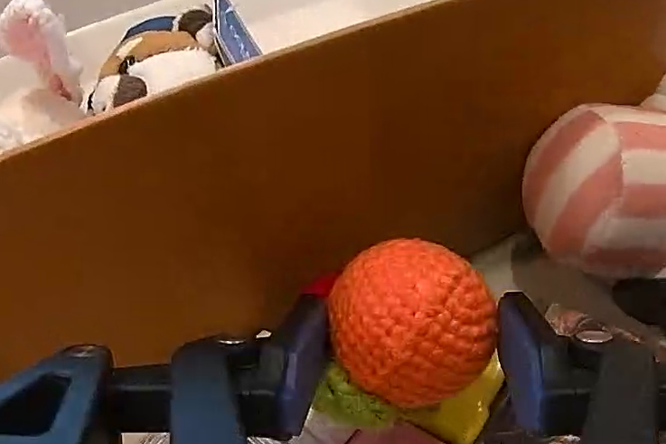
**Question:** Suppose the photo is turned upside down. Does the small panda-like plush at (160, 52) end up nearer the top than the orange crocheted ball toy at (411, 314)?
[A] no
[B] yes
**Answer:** A

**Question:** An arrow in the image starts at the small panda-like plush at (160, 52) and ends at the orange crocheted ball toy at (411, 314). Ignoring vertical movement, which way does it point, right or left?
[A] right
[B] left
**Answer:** A

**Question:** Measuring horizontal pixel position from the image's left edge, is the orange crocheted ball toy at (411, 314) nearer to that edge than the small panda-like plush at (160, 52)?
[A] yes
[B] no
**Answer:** B

